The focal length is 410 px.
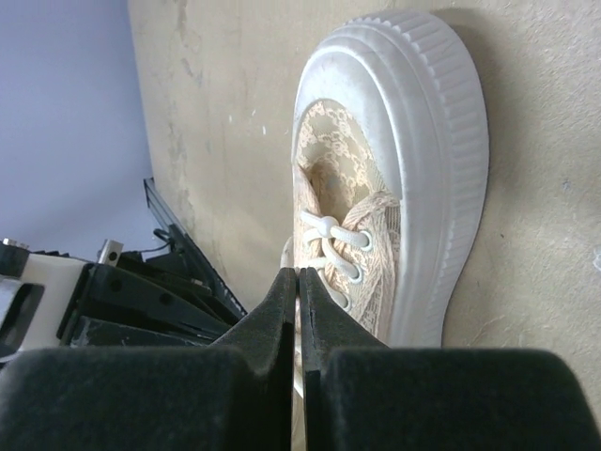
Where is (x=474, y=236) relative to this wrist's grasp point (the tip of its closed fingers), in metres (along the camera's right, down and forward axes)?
(0.077, -0.013, 0.027)

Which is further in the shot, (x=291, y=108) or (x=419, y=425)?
(x=291, y=108)

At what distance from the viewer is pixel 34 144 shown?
720mm

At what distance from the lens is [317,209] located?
199 millimetres

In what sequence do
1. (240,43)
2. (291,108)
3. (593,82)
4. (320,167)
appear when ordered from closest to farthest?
(593,82)
(320,167)
(291,108)
(240,43)

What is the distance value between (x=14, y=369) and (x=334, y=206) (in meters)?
0.181

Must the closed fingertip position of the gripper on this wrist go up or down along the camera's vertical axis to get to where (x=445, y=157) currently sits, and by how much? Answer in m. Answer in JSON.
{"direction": "up", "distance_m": 0.043}

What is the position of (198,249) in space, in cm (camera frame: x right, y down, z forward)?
(-15.2, 3.6, 60.8)

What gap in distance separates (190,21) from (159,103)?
219mm

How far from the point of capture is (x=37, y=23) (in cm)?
65.6

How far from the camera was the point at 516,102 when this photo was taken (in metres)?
0.152

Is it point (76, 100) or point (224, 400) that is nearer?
point (224, 400)

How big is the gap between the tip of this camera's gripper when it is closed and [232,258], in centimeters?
34.3

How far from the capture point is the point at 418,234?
0.525ft

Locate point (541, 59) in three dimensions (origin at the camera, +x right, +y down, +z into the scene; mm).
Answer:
(84, -58, 141)

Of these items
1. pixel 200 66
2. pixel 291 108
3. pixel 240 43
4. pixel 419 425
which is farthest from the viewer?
pixel 200 66

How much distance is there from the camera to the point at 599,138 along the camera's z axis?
5.15 inches

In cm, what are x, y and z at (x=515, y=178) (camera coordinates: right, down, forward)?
(8.4, -1.8, 15.9)

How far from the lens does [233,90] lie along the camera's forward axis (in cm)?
37.0

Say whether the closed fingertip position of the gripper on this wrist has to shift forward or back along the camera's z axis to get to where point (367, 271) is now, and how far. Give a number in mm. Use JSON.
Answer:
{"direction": "forward", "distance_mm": 22}

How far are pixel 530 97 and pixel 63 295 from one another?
26.2cm

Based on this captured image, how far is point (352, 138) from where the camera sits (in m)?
0.172

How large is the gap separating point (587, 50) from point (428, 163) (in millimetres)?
59

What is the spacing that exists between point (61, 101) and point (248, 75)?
54.2cm

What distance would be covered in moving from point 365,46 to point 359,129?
0.030m

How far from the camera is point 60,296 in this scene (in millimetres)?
243
